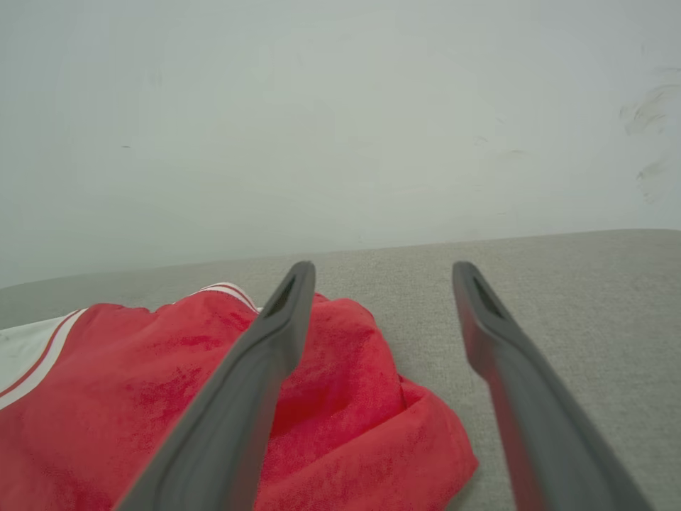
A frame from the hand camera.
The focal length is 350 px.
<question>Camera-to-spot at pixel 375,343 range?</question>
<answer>8.7 inches.</answer>
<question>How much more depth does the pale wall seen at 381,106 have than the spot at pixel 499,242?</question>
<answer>The pale wall seen at 381,106 sits 4.2 inches further back.</answer>
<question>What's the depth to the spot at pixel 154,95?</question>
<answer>Roughly 22.9 inches from the viewpoint.</answer>
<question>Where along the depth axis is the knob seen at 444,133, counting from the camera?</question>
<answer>The camera can't see the knob from here.</answer>
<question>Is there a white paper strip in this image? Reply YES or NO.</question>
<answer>NO.</answer>
